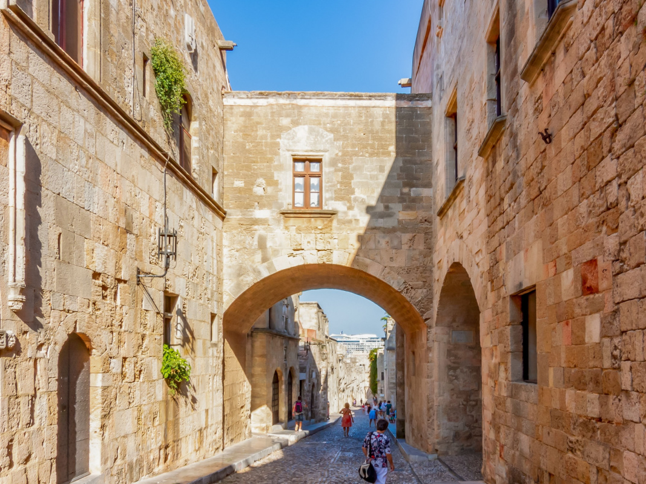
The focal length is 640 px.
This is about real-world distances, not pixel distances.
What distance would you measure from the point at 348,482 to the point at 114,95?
6.20 m

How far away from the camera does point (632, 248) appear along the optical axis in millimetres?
3593

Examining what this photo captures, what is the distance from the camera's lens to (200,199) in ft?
35.1

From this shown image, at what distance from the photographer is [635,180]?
357 cm

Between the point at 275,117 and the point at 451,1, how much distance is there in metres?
4.10

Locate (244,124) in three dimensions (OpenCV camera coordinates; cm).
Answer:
(-153, -230, 1259)

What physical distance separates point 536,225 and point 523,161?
2.43 ft

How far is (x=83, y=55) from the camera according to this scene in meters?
6.87

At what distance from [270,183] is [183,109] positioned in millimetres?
2670

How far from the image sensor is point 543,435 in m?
5.26

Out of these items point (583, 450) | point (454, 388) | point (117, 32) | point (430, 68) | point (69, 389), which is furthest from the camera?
point (430, 68)

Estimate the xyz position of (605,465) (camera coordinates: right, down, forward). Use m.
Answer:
(1.77, 1.40, 3.97)

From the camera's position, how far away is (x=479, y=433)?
10.9m

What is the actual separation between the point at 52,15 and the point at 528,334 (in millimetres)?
5524

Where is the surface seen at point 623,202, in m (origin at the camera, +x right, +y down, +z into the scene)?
(1.77, -0.23, 3.72)

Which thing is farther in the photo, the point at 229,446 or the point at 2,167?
the point at 229,446

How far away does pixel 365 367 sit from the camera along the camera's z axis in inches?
2254

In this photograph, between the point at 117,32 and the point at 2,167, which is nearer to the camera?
the point at 2,167

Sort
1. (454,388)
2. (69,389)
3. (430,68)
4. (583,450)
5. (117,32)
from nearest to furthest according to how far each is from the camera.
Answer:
(583,450)
(69,389)
(117,32)
(454,388)
(430,68)

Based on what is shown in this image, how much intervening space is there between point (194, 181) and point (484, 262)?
16.1ft

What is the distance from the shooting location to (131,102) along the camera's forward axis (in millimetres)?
7857

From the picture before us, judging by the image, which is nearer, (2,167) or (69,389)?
(2,167)

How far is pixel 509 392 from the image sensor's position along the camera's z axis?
6.43 m
